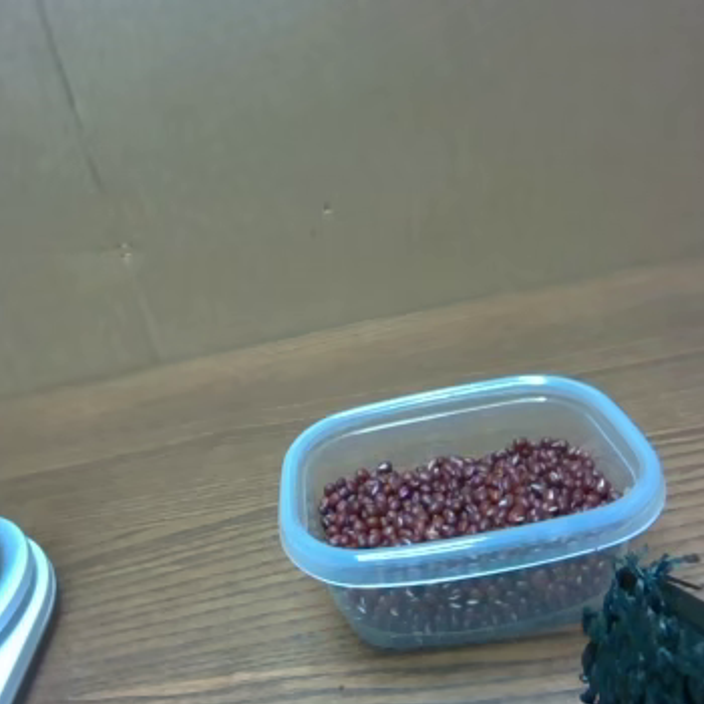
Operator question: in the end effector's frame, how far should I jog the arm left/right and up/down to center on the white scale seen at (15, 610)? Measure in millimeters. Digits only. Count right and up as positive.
[-143, -188]
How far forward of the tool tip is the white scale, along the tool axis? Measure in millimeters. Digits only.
180
